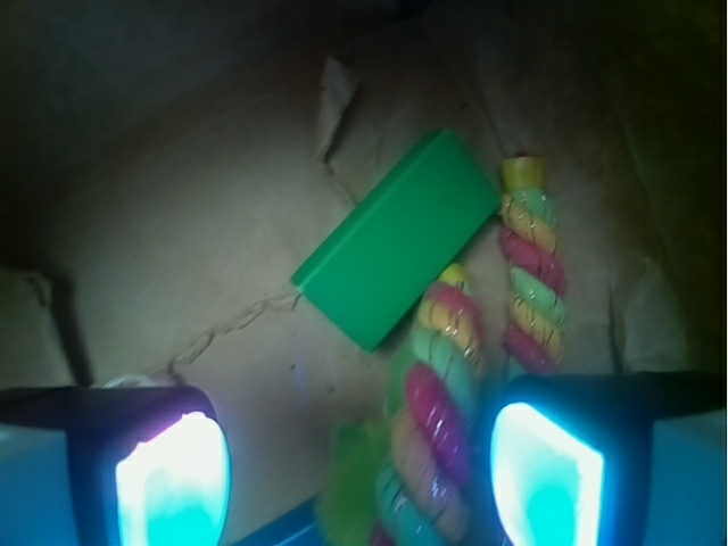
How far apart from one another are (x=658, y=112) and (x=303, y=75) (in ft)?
0.34

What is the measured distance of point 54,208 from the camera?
4.66 inches

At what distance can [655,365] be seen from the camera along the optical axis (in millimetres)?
108

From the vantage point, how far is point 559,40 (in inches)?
3.88

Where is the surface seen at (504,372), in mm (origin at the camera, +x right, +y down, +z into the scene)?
(53, 32, 125)

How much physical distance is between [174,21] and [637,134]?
13.4 cm

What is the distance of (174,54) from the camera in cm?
10.9

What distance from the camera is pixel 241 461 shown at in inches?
4.77

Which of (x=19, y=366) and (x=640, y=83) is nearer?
(x=640, y=83)

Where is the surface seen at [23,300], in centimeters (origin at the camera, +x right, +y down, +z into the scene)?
(-10.0, 0.7, 10.9)

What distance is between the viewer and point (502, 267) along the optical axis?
4.96 inches

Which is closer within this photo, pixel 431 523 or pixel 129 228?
pixel 431 523

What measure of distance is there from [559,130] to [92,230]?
0.15 meters

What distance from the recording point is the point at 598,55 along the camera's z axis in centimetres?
9.1

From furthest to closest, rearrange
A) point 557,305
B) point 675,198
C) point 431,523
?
point 557,305, point 675,198, point 431,523

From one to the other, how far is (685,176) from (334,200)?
0.321 feet

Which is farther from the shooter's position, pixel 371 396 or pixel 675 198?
pixel 371 396

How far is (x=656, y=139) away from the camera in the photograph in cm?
9.1

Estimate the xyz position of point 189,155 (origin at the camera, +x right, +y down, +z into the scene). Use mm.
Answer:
(-51, -40, 122)

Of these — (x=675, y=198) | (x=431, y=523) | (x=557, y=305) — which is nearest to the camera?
(x=431, y=523)

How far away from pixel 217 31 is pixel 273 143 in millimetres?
37

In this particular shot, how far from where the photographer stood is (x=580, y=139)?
11.1 cm

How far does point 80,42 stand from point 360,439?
13.2cm
